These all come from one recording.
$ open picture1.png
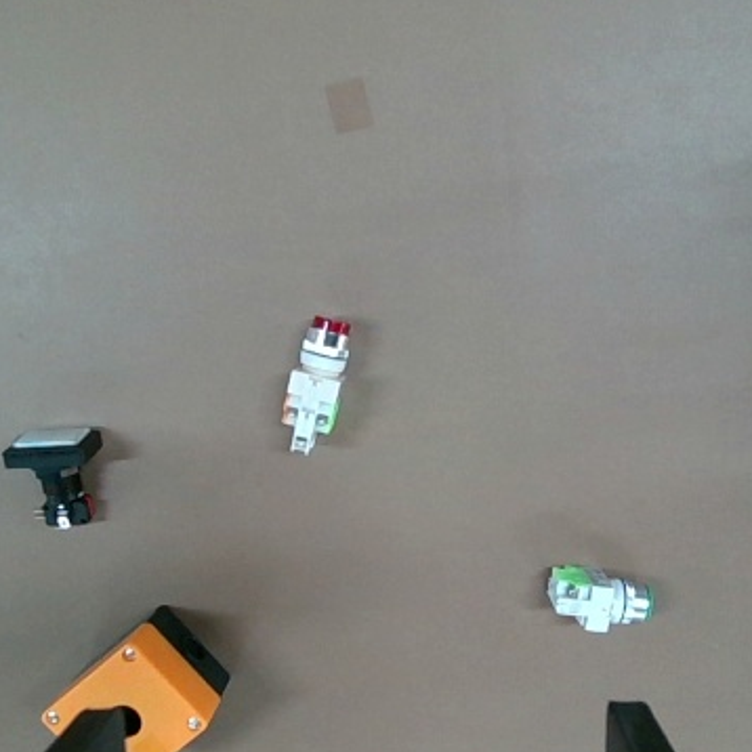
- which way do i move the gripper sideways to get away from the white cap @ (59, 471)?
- Right
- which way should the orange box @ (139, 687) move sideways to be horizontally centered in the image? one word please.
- Right
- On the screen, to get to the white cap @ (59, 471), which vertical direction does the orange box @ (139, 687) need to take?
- Up
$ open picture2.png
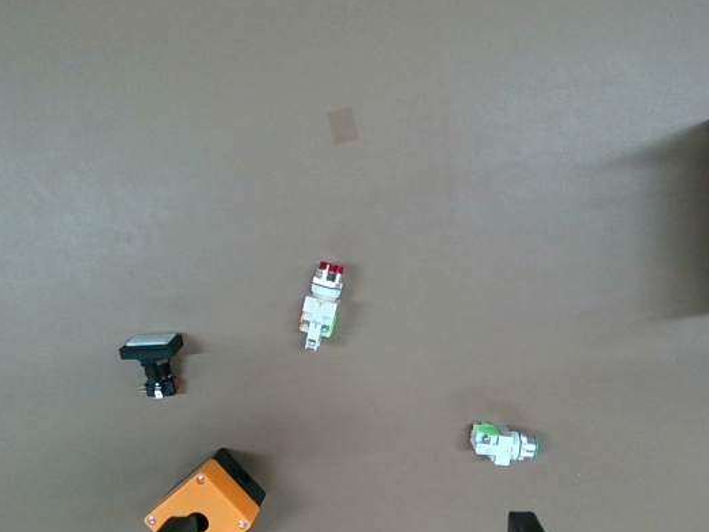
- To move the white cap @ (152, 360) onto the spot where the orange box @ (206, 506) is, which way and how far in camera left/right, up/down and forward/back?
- Right: 56 mm, down: 135 mm and back: 12 mm
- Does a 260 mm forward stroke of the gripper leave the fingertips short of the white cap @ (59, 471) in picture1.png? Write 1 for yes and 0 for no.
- 1
